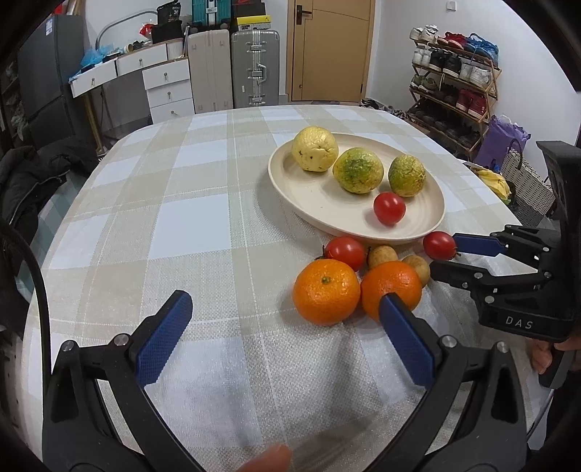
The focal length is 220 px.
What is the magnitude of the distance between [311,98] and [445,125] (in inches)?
55.22

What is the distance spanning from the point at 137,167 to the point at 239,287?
26.1 cm

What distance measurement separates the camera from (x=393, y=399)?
0.096 m

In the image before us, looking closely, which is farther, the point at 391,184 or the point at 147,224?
the point at 391,184

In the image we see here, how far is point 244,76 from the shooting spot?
1.318m

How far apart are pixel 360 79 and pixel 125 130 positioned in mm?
2516

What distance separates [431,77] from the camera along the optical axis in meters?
1.156

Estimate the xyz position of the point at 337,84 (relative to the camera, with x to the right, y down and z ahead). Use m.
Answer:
(0.572, -1.548, 2.002)

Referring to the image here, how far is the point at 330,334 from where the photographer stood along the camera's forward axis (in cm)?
13.2

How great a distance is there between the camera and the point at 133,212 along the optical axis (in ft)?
0.680

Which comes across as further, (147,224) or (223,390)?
(147,224)

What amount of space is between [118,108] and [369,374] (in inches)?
93.62

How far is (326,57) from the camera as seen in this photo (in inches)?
68.74

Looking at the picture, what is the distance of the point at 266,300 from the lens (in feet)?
0.490

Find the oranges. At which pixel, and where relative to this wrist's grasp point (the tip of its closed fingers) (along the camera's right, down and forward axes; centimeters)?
[326, 291], offset (2.3, 0.0, -1.1)

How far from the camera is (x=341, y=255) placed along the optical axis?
14.8 centimetres

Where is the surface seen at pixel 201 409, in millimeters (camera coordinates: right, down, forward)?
(-49, 107, 93)
